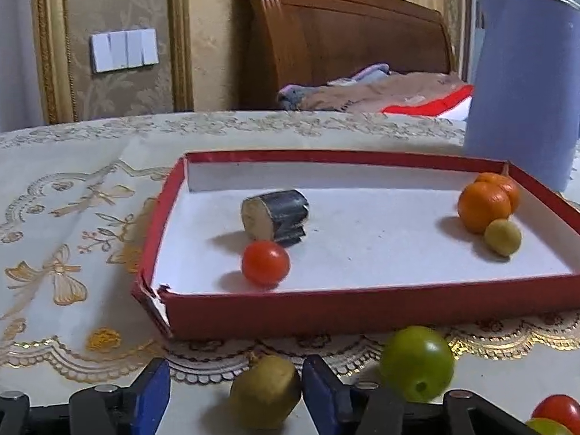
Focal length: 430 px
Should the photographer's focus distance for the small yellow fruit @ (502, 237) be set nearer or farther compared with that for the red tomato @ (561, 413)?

farther

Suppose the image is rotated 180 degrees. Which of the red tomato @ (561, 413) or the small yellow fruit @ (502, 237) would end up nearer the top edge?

the red tomato

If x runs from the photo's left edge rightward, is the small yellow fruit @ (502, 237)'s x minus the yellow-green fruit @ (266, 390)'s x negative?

no

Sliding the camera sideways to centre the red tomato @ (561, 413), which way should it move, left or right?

right

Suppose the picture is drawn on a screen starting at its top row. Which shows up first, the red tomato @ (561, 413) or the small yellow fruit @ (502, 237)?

the small yellow fruit

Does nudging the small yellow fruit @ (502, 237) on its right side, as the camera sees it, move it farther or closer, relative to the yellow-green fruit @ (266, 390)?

closer

